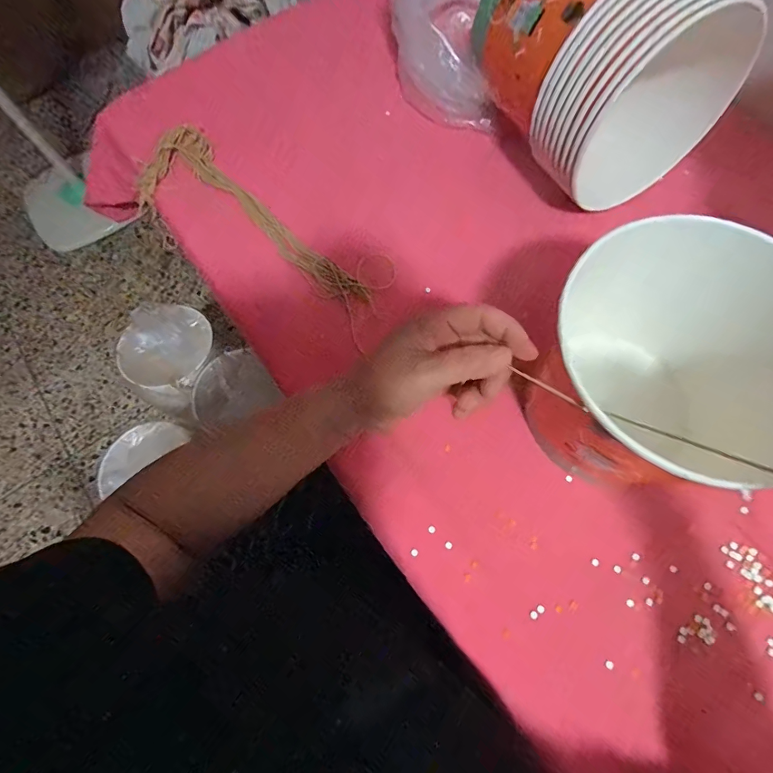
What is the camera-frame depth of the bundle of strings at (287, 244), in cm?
41.7
